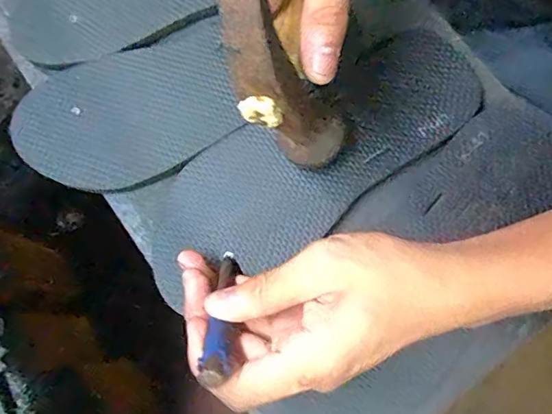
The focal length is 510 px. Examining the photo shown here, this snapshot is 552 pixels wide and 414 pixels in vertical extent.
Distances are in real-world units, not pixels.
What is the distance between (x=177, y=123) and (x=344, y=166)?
0.384 ft

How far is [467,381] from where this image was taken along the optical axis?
1.016ft

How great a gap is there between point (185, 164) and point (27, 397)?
0.166m

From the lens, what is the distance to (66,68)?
36.3cm

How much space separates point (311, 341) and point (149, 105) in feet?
0.676

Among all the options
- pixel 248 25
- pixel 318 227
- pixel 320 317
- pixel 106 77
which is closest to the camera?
pixel 248 25

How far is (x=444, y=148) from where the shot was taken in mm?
331

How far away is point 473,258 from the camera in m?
0.255

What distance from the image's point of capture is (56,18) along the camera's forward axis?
0.371m

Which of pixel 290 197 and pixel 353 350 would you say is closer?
pixel 353 350

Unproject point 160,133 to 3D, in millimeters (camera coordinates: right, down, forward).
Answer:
(-79, -50, 346)

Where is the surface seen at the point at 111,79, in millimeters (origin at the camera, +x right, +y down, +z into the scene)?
(-116, -91, 360)

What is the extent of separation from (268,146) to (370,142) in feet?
0.223

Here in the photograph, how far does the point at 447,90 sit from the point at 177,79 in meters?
0.185

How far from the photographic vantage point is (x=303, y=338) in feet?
0.771

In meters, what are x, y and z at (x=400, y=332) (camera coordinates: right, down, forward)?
(0.060, 0.061, 0.247)

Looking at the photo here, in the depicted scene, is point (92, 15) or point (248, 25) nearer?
point (248, 25)

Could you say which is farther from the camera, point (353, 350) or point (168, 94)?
point (168, 94)

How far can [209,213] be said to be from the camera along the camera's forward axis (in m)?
0.330

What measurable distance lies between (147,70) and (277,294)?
0.644 feet

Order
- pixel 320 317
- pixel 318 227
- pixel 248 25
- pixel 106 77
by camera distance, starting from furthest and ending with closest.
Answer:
pixel 106 77, pixel 318 227, pixel 320 317, pixel 248 25

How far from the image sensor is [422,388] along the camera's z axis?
0.306 m

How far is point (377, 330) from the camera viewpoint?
0.238 metres
